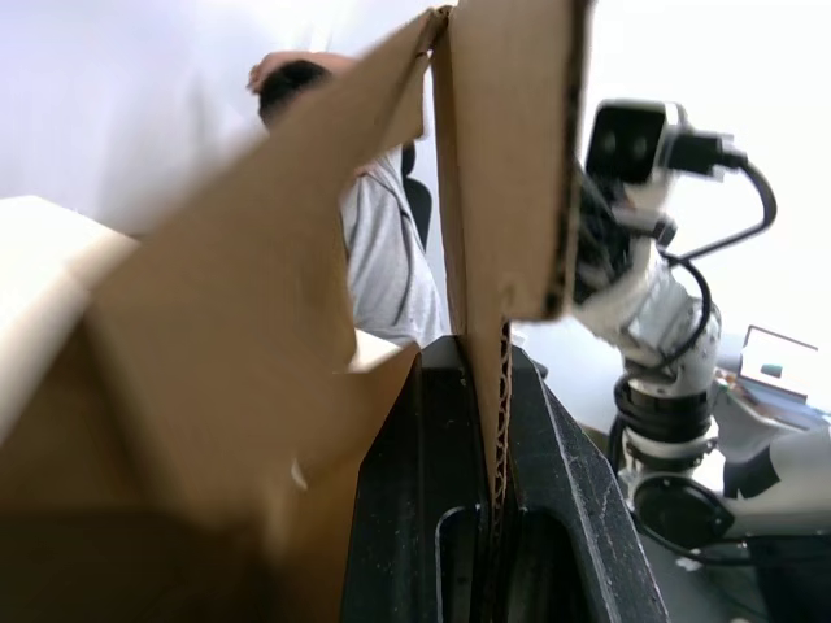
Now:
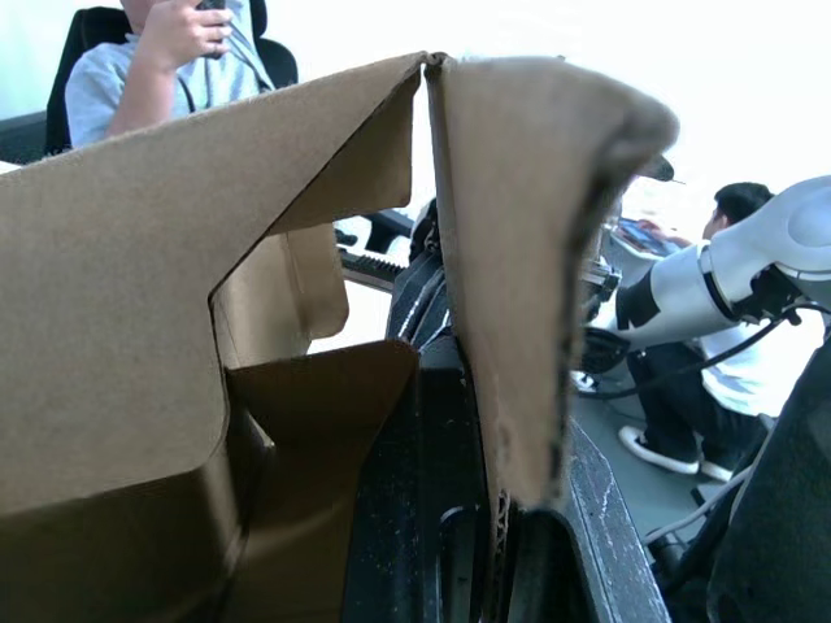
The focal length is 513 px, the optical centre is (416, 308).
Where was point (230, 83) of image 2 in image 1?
[375, 210]
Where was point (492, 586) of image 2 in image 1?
on the gripper
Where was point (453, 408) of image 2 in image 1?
on the gripper
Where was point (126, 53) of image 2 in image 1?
hidden
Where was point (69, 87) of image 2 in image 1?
hidden
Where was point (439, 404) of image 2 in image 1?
on the gripper
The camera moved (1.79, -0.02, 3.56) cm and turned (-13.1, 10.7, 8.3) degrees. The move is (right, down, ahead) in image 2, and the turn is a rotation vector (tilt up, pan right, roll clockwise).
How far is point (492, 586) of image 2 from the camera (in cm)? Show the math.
Same point in image 1: it moves with the camera, so can't triangulate
Estimated depth ≈ 6.2 cm
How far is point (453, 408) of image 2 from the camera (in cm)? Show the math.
Same point in image 1: it moves with the camera, so can't triangulate
Estimated depth ≈ 7.0 cm
